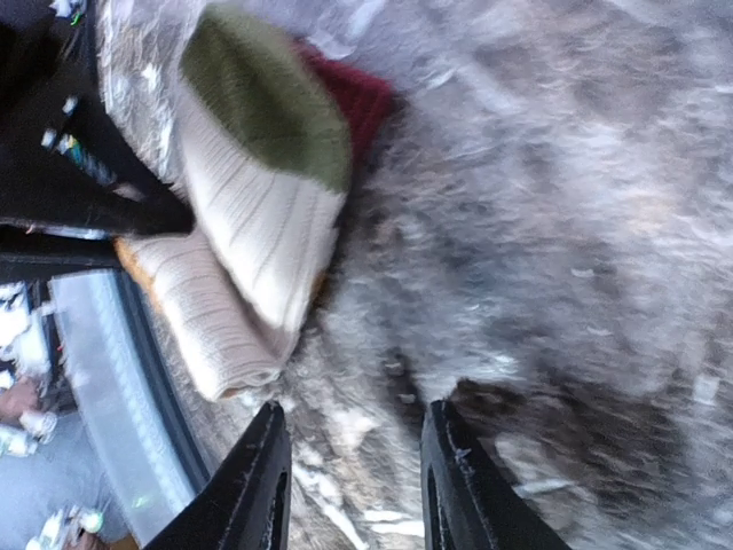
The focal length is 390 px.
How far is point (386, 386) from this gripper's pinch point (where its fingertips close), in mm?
22

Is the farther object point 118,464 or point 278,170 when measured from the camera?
point 118,464

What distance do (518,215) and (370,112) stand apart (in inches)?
1.66

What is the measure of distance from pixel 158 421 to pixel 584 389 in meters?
0.255

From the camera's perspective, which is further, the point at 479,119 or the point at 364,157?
the point at 364,157

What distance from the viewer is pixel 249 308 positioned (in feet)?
0.372

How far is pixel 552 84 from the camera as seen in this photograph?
0.208ft

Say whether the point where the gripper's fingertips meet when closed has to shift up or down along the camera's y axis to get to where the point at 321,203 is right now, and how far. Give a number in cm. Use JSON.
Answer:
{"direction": "up", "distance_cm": 4.7}

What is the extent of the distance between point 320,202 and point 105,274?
0.794 feet

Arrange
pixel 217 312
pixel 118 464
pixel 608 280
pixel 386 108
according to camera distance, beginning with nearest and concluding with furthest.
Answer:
pixel 608 280, pixel 386 108, pixel 217 312, pixel 118 464

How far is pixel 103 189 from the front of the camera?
9.9cm

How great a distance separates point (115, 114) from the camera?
0.732 feet

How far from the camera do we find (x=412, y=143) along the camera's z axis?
8.6 cm

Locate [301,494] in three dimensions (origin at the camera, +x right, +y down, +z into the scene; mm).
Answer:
(-21, 85, 136)

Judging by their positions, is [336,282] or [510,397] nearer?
[510,397]

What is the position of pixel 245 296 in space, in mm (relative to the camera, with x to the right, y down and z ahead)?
(-33, 6, 114)

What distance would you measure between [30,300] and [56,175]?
94.6 cm

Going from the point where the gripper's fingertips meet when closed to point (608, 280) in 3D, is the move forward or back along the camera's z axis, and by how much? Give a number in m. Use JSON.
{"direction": "back", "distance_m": 0.018}

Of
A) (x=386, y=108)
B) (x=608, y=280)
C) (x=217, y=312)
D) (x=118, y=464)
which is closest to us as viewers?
(x=608, y=280)

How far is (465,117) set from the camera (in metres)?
0.077

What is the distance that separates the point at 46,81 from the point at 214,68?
2.25 inches

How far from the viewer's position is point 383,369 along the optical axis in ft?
0.332

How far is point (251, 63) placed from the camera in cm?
8.9

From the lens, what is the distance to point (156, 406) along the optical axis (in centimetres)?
23.2

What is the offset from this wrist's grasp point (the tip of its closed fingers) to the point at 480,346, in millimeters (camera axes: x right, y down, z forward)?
(26, -14, 2)

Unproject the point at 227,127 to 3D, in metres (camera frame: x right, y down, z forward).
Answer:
(-0.037, -0.043, 0.103)

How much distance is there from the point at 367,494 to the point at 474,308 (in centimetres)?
7.3
